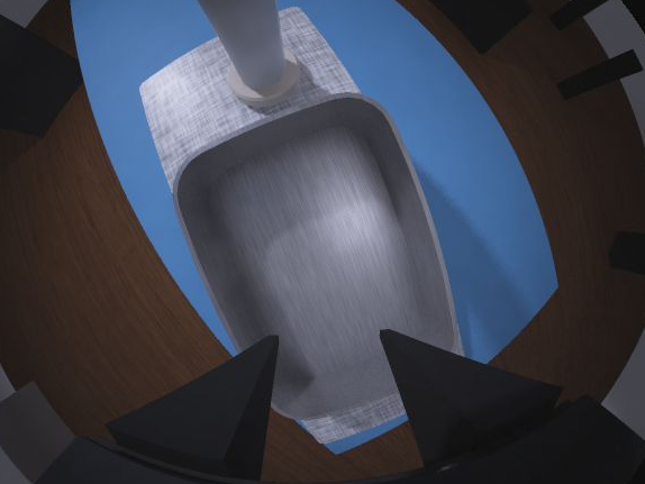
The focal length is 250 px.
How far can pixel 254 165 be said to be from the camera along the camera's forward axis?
267 millimetres

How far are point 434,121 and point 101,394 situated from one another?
6.880ft

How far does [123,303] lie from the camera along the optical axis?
900 mm

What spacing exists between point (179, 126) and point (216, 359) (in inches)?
39.75

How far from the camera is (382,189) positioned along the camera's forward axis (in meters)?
0.277

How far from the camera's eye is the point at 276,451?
102.2 cm

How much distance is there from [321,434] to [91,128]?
1.600 m

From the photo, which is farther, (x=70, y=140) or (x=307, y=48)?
(x=70, y=140)

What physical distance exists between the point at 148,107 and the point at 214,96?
0.345 ft

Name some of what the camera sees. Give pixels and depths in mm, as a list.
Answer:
- bin (317,248): 279 mm

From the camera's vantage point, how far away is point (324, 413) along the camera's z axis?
220mm

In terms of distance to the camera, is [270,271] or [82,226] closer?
[270,271]

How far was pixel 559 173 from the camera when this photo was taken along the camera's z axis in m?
0.960

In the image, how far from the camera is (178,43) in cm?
24.4

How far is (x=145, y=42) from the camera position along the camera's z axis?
237 mm

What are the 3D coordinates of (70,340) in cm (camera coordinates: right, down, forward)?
(-161.2, 63.7, 89.8)

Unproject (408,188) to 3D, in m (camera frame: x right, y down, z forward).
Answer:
(0.080, -0.050, 0.219)

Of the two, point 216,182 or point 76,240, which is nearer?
point 216,182
